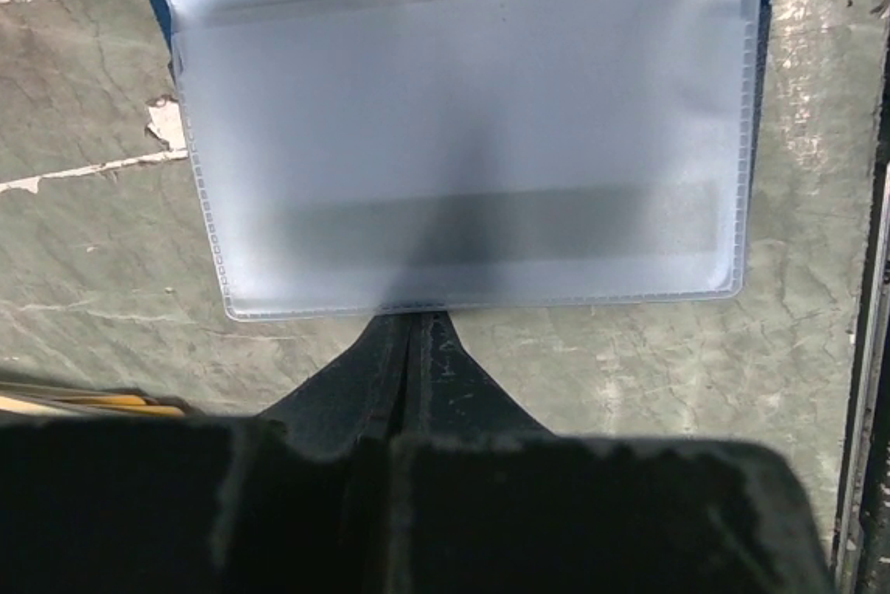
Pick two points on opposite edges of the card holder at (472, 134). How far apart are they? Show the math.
Actual size ≈ 9.4 cm
Opposite edges: (177, 84), (754, 84)
Size in pixels = 754 - 177 = 577 px
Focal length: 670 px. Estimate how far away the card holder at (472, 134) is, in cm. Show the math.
Distance from the camera = focal length × actual size / size in pixels = 670 × 9.4 / 577 = 10.9 cm
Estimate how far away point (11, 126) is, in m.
0.138
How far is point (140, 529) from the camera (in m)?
0.030
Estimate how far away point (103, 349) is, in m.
0.173
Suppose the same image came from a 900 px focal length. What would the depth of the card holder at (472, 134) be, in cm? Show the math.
Distance from the camera = focal length × actual size / size in pixels = 900 × 9.4 / 577 = 14.7 cm
